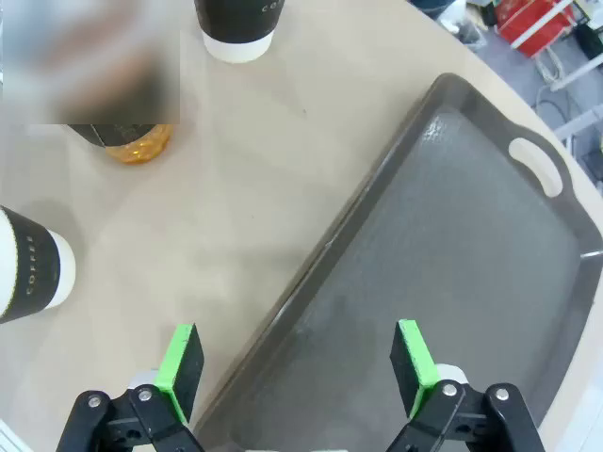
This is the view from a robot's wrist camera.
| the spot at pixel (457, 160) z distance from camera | 28.6 cm |
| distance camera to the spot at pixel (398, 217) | 26.8 cm |
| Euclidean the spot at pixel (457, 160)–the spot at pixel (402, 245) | 10.1 cm |
